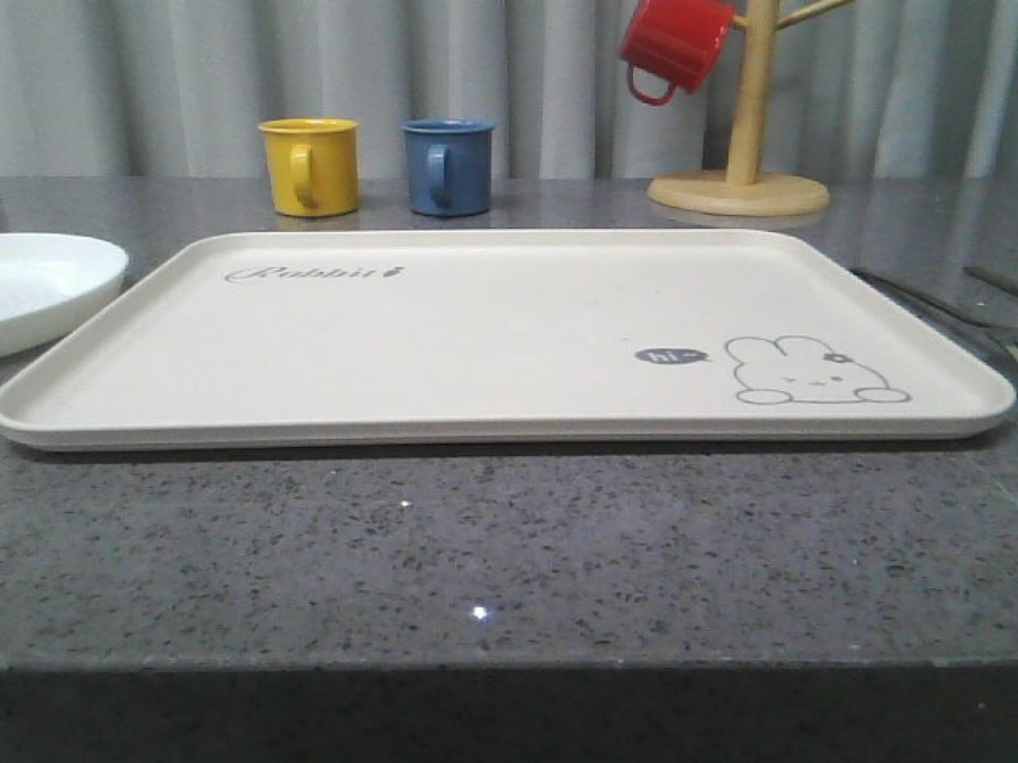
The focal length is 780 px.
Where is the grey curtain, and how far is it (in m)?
(91, 89), 0.749 m
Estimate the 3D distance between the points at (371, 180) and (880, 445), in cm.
60.8
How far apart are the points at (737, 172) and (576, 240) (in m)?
0.24
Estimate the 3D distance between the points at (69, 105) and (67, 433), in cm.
62.5
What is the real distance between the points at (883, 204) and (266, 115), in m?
0.62
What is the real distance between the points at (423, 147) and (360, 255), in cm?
13.9
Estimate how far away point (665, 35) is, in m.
0.61
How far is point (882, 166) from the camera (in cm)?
77.6
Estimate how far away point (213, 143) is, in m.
0.76
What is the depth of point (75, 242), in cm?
47.1
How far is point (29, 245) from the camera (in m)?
0.47
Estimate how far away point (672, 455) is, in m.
0.28
